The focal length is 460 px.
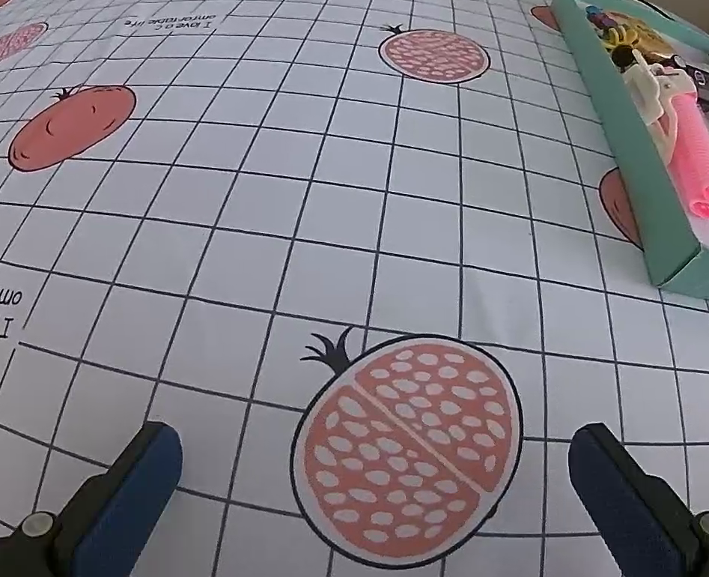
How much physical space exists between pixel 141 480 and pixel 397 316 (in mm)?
90

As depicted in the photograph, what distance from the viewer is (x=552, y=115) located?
0.715ft

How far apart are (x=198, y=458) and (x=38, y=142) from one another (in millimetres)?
178

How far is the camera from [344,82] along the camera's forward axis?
214mm

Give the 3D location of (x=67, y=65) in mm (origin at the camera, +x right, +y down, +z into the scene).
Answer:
(-181, -139, 223)

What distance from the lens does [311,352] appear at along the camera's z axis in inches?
5.37

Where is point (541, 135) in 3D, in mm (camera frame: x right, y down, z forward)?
(92, -76, 206)

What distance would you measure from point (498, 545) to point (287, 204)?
13.3 centimetres

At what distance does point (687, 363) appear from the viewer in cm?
14.3

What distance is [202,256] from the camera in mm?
152

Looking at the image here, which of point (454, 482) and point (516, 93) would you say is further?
point (516, 93)

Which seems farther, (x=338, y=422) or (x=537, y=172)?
(x=537, y=172)

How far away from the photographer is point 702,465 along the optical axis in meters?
0.121

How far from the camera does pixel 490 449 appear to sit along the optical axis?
123 mm

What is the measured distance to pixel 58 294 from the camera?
14.0 cm

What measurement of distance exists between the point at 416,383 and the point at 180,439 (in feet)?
0.232

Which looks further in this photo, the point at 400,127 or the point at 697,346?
the point at 400,127
